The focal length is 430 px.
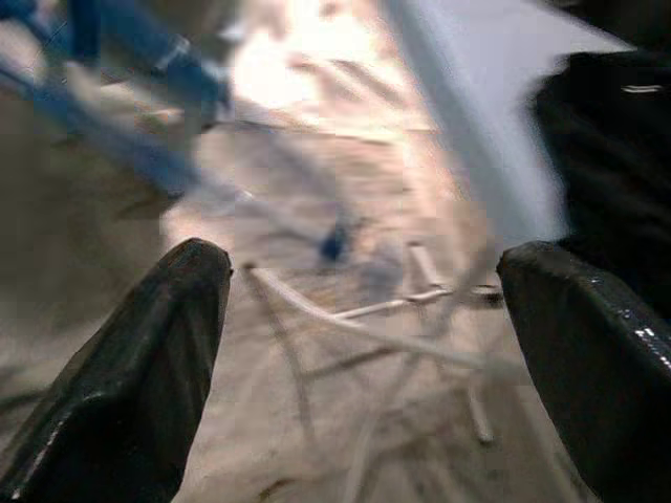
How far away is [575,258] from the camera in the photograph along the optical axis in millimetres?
81

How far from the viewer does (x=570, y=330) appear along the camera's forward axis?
7.3 cm

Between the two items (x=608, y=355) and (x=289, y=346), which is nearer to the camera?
(x=608, y=355)

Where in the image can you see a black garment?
(608,157)

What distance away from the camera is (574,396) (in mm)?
73

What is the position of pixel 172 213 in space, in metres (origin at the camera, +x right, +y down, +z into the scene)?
(-0.366, -0.074, 0.957)

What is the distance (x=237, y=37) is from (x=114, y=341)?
995 millimetres

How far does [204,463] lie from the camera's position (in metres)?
0.803

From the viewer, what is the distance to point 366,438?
3.192 feet

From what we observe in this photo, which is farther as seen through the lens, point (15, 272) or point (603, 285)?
point (15, 272)

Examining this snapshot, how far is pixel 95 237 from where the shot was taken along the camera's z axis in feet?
2.829

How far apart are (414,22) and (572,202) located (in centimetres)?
21.5

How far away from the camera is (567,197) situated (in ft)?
1.133

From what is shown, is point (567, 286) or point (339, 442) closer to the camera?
point (567, 286)

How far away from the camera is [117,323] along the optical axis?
0.210ft

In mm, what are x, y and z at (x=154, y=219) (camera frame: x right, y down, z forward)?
(-395, -59, 931)

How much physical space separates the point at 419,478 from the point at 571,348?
1083mm
